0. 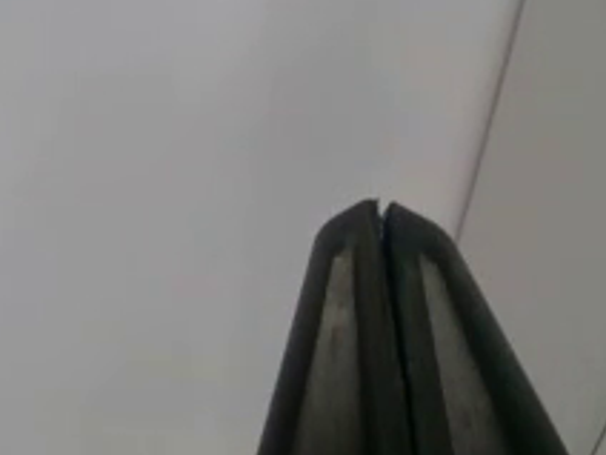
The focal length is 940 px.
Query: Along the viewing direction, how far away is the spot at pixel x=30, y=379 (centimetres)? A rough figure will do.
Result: 84
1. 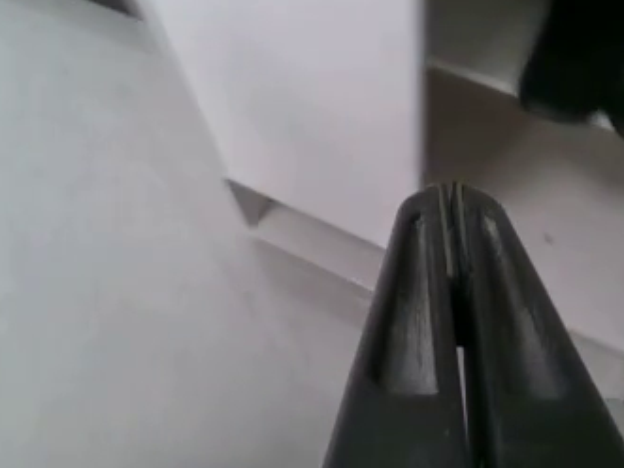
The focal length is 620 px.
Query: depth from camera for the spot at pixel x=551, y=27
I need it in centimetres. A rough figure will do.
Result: 50
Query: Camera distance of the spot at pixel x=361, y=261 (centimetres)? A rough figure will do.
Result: 84
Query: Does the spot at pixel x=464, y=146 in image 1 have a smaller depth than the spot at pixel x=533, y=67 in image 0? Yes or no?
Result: no
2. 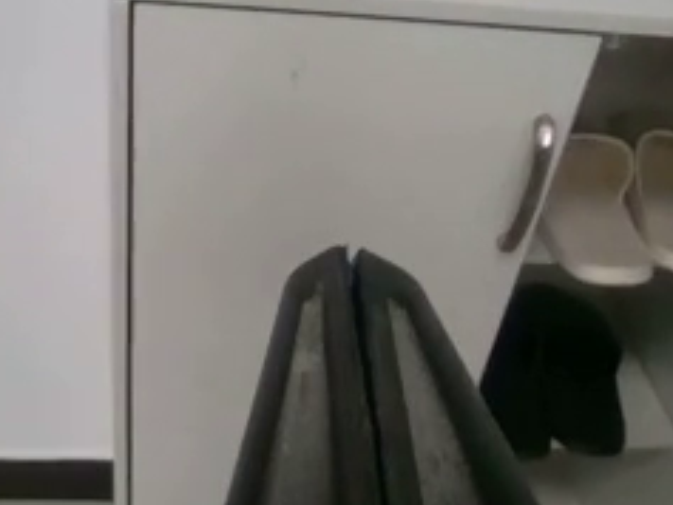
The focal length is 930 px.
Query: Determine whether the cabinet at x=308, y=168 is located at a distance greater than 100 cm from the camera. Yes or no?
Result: no
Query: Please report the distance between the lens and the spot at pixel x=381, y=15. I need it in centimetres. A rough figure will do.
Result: 48
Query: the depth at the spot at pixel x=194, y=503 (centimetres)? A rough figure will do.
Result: 70
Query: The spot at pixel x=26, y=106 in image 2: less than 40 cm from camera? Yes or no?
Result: no
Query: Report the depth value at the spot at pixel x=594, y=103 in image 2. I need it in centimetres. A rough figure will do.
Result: 86
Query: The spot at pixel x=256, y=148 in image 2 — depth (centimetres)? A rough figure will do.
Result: 51
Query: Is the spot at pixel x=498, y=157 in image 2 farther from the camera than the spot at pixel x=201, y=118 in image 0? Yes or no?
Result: no
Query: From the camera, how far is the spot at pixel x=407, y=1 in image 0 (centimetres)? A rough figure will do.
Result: 62
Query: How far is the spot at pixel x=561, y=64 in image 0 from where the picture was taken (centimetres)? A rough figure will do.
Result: 53
